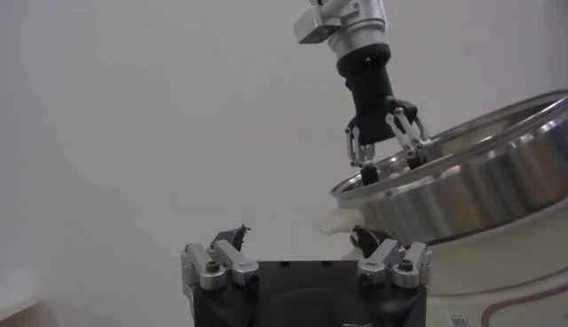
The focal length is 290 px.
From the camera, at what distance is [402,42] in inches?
28.91

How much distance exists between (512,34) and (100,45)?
1031 millimetres

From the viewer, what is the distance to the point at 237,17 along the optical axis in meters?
0.67

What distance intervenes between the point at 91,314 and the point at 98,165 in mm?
298

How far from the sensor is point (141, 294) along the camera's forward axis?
0.60 meters

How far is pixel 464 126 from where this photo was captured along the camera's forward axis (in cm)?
47.3

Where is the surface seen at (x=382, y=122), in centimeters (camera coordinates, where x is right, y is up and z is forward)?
(12.0, 5.6, 35.8)

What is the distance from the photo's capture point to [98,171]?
0.60 m

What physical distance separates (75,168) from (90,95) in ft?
0.50

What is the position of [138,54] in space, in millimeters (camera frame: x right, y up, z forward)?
(-311, 243, 623)

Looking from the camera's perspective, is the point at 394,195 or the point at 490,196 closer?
the point at 490,196

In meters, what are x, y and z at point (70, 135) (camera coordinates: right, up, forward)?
(-0.437, 0.067, 0.593)

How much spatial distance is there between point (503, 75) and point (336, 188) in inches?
26.40

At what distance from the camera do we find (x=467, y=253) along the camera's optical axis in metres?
0.26

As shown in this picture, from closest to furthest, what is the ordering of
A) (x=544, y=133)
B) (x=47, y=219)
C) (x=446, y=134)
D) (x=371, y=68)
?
(x=544, y=133), (x=371, y=68), (x=446, y=134), (x=47, y=219)

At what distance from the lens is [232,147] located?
649 mm

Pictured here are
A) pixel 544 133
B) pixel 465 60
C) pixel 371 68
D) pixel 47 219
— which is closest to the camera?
pixel 544 133

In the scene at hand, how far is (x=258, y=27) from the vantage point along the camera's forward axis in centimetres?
67.6

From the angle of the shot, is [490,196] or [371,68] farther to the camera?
[371,68]

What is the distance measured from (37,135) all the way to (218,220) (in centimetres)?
40.0

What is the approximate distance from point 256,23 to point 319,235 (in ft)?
1.67

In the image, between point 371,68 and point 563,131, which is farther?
point 371,68

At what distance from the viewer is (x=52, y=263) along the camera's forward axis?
57.7cm
